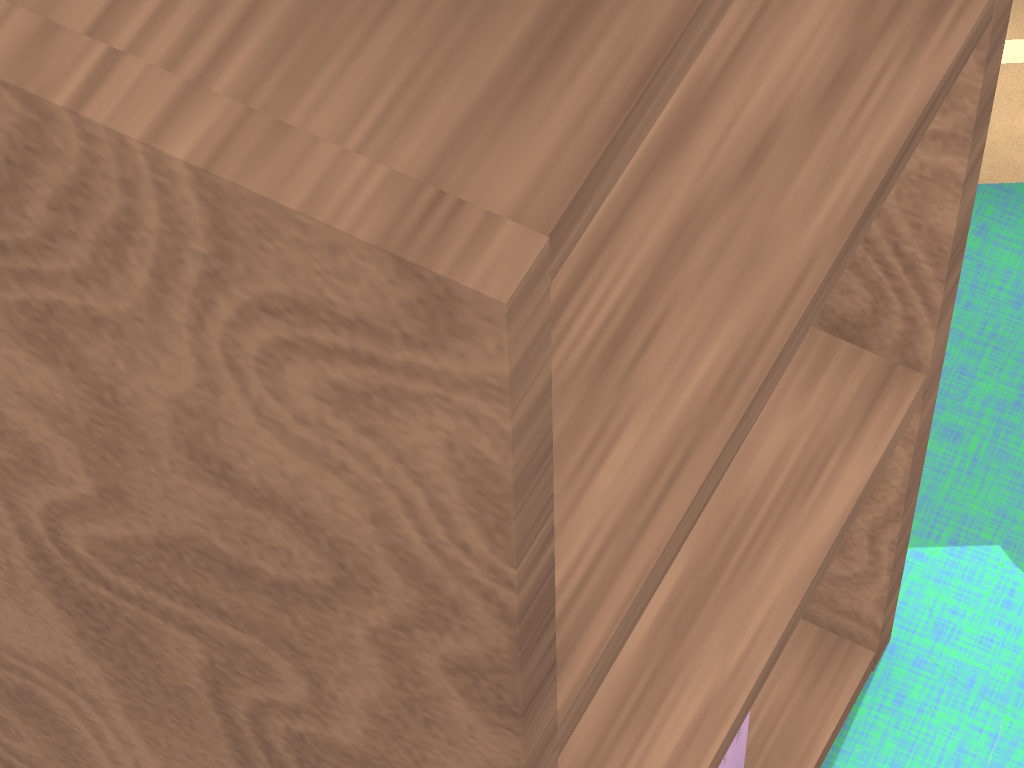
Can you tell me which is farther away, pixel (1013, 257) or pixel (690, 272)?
pixel (1013, 257)
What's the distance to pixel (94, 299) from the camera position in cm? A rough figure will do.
53 centimetres
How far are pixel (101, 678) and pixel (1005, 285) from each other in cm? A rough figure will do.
53 centimetres
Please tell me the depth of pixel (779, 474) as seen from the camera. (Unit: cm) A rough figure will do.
86 centimetres
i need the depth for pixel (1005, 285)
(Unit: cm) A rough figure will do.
112 centimetres
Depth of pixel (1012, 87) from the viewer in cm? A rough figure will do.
110 centimetres
